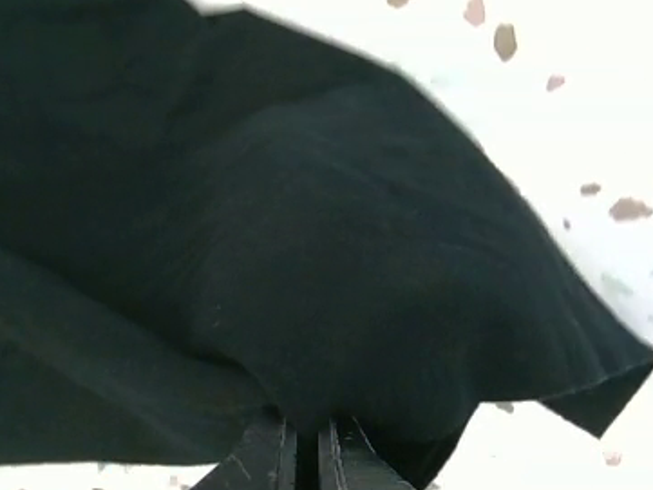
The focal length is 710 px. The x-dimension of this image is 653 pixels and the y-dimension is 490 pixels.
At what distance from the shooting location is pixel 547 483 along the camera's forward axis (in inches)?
15.01

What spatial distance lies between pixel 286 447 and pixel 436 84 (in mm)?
318

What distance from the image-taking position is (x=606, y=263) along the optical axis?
375mm

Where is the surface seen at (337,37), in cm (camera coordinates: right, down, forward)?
(0.6, -11.4, 40.8)

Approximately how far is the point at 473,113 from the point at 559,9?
66 mm

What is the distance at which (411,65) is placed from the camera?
39.9 centimetres

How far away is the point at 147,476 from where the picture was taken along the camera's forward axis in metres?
0.436

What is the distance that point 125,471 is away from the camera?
440mm

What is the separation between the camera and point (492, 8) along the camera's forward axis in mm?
389

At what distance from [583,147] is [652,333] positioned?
103mm

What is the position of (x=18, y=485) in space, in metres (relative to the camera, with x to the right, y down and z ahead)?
(-0.207, 0.161, 0.458)

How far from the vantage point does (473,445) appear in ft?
1.282

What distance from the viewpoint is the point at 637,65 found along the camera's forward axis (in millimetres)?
373

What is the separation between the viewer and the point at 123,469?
44.0 cm

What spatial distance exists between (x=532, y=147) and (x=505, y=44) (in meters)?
0.056

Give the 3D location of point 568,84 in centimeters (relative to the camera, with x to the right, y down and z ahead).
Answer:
(12.5, -8.2, 38.0)

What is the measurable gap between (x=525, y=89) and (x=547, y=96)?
0.012 m
